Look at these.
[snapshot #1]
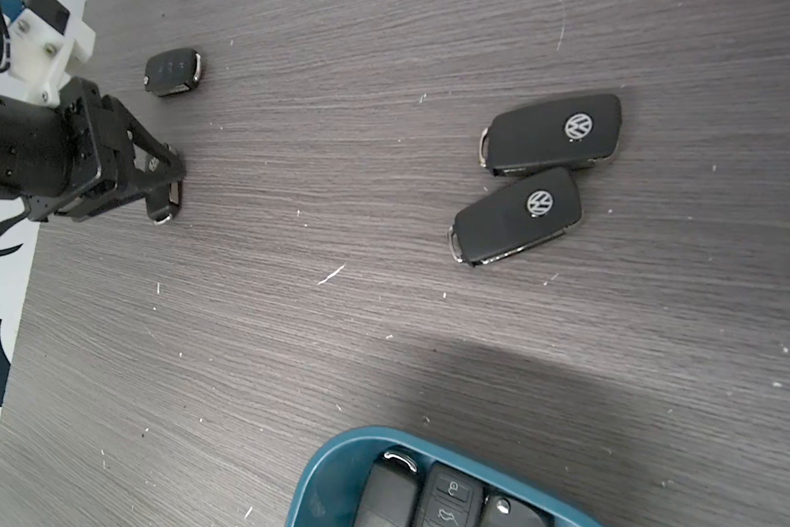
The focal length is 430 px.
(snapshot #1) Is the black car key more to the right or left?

right

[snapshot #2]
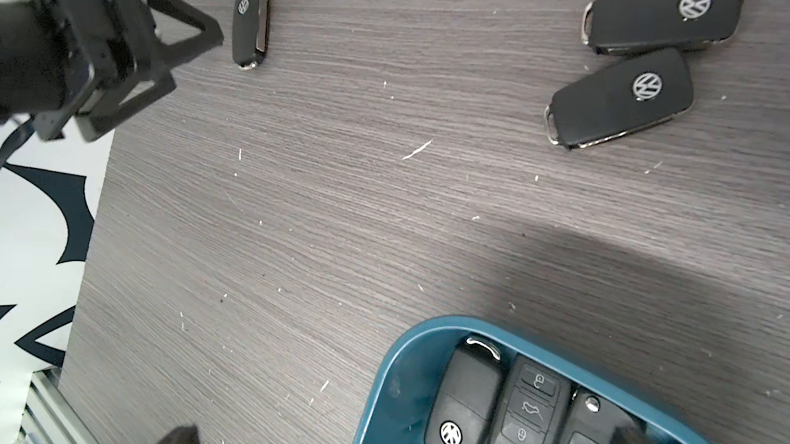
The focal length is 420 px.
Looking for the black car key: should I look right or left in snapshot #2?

right

